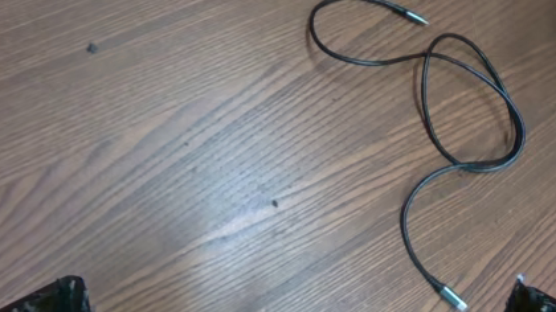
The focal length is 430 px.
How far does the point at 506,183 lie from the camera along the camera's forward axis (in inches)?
18.27

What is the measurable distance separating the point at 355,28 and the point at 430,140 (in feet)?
0.49

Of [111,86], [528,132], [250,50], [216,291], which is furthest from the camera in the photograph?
[528,132]

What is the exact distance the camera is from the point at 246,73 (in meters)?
0.44

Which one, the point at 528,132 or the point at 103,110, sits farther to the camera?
the point at 528,132

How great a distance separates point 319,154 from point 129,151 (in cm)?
18.1

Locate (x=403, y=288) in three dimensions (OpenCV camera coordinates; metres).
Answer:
(0.124, 0.131, 0.418)

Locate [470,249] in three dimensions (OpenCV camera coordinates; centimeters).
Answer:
(20.2, 9.8, 43.9)

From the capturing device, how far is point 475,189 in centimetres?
45.5

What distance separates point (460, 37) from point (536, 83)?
11.2 cm

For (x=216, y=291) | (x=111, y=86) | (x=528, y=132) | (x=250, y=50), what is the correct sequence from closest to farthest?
(x=216, y=291) → (x=111, y=86) → (x=250, y=50) → (x=528, y=132)

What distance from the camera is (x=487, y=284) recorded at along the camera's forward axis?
0.43 m

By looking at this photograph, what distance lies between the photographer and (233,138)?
42.2cm

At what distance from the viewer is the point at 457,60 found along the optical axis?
48.8 centimetres

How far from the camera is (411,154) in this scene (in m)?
0.45

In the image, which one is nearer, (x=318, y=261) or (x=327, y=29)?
(x=318, y=261)

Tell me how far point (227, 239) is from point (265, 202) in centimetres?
4.9

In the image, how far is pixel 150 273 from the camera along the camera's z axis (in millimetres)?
383

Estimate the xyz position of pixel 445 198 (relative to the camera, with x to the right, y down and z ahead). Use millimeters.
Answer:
(178, 46, 447)

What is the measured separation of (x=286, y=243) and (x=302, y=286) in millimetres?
42

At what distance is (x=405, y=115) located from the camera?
0.46 m

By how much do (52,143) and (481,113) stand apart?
1.453 ft

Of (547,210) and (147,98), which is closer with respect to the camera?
(147,98)
